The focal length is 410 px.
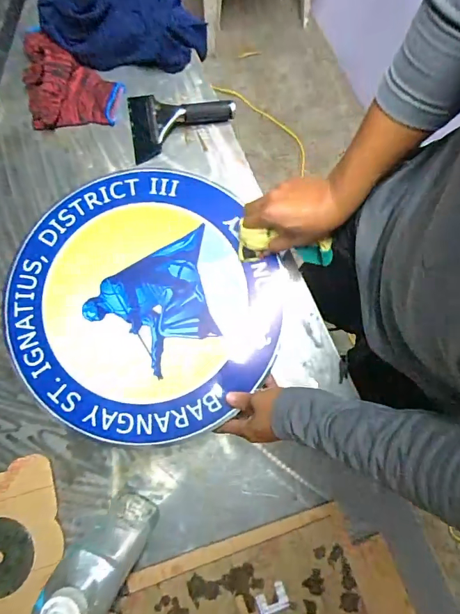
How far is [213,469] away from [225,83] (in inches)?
57.90

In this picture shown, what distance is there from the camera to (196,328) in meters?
0.56

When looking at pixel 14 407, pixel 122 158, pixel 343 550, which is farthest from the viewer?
pixel 122 158

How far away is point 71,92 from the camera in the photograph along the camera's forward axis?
677 mm

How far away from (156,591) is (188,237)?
1.574ft

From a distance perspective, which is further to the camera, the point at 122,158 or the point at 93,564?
the point at 122,158

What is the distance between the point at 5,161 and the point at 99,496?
56.0 cm

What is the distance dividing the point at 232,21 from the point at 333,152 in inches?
26.03

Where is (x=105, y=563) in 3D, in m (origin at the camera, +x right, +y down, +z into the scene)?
(-0.116, 0.239, 0.379)

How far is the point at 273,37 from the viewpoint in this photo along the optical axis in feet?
5.37

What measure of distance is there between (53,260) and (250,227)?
287mm

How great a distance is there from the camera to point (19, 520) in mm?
567

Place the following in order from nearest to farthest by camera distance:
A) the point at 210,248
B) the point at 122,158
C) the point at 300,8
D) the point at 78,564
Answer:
the point at 78,564 → the point at 122,158 → the point at 210,248 → the point at 300,8

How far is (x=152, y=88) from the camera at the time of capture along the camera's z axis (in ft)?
2.35

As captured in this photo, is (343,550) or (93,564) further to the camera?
(343,550)

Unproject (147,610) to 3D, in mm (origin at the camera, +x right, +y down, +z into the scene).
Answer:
(-108, 398, 531)

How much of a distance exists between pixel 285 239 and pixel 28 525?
1.743 ft

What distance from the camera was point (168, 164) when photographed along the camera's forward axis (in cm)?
68.7

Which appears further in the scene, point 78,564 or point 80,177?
point 80,177

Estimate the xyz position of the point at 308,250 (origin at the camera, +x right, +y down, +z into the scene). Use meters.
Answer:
(0.109, -0.079, 0.567)

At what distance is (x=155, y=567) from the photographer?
0.55 m

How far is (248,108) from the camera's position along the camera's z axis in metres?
1.57

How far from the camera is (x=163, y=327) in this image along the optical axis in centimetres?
56.3
